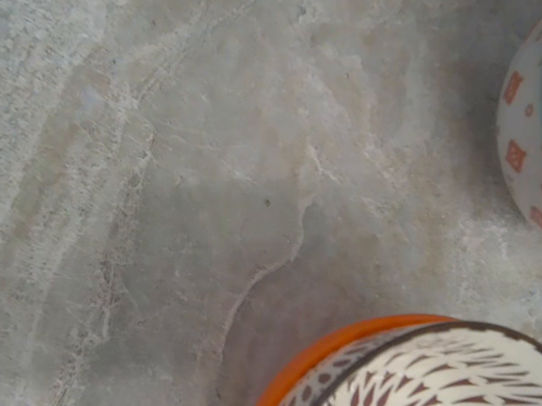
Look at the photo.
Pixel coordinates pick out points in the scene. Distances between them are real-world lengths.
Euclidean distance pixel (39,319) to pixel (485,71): 208 millimetres
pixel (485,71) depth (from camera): 209 millimetres
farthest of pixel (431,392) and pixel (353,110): pixel (353,110)
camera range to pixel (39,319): 153 millimetres
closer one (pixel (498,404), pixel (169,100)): pixel (498,404)
